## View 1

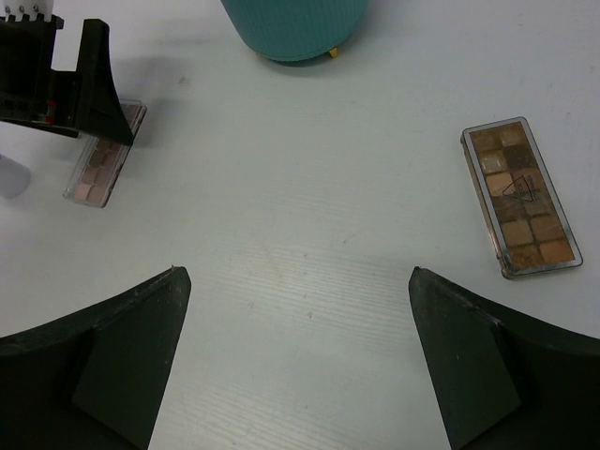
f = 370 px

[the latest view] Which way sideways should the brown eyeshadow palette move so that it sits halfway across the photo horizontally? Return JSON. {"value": "left"}
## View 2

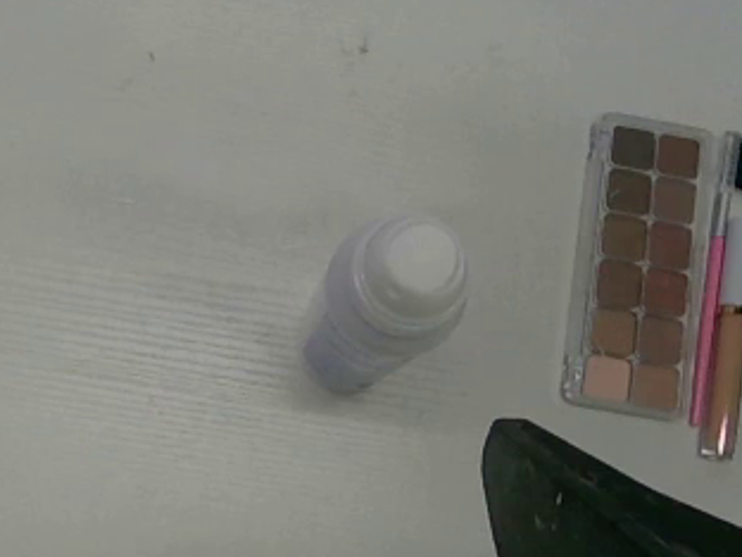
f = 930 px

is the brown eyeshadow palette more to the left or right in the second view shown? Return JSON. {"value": "right"}
